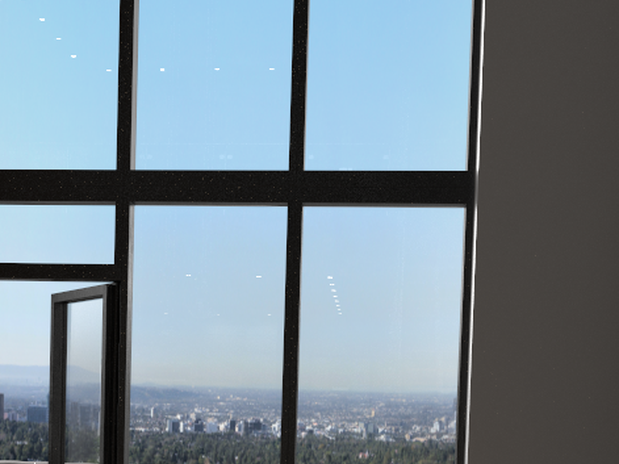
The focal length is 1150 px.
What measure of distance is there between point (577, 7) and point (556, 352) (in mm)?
1571

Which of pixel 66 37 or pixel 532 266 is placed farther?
pixel 66 37

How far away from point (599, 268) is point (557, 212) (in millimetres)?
324

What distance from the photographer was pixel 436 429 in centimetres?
566

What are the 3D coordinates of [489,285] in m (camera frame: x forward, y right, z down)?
(5.48, 0.84, 0.26)

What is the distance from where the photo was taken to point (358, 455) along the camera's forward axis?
5662 millimetres

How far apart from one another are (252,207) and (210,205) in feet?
0.71

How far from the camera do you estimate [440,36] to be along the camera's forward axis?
5931 mm

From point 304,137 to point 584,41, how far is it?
134cm

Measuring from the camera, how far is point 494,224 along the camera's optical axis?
18.1ft

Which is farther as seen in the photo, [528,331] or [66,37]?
[66,37]

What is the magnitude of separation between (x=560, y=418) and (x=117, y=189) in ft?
7.91

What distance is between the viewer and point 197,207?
19.3 ft

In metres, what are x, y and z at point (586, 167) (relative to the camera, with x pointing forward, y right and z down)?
(5.53, 1.26, -0.28)

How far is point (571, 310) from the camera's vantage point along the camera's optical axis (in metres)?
5.45

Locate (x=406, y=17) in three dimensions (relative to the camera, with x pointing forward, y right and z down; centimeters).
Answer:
(595, 46, -101)

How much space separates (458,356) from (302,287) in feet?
2.75

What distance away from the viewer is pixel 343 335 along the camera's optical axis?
18.9ft

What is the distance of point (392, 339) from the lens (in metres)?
5.73

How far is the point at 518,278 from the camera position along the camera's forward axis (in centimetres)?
548
